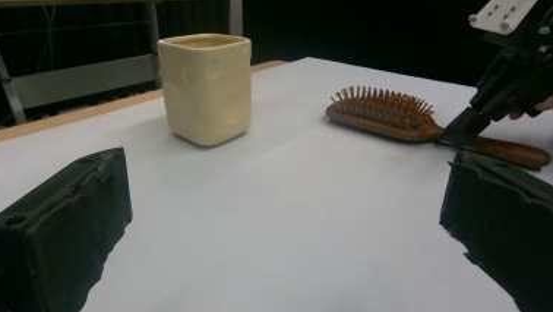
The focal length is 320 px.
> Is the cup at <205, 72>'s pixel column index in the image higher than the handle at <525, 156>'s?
no
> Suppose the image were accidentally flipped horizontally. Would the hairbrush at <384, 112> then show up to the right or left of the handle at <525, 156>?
right
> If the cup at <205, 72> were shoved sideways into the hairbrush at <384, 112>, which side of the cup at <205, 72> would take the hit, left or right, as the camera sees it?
right
